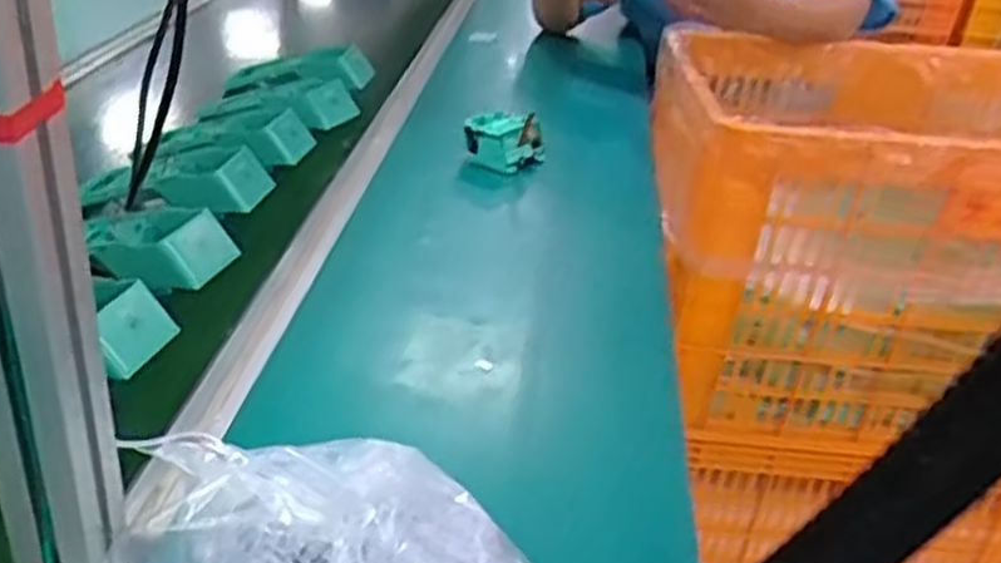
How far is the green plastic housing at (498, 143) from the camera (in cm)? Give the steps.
Endpoints: (465, 142), (543, 142)
True size ~ 8.7 cm
Size in the image = 543 - 465 = 78 px
Focal length ~ 980 px
Depth = focal length * true size / size in the image = 980 * 8.7 / 78 = 109.3 cm
